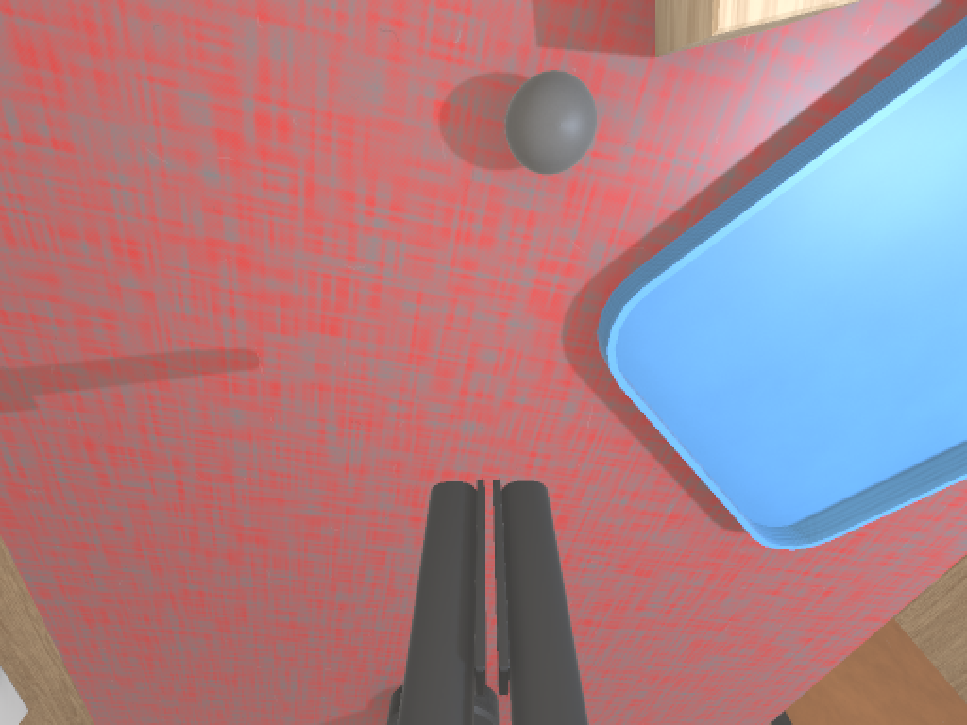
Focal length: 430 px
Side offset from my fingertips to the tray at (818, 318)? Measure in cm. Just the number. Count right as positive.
14.4
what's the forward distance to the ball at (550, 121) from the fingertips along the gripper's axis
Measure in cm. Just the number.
6.6
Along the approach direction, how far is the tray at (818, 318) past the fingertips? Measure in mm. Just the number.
94
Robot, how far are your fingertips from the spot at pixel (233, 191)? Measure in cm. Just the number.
14.5
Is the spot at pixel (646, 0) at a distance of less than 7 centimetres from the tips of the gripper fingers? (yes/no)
No.
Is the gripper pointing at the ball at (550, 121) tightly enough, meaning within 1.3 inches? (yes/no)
No.
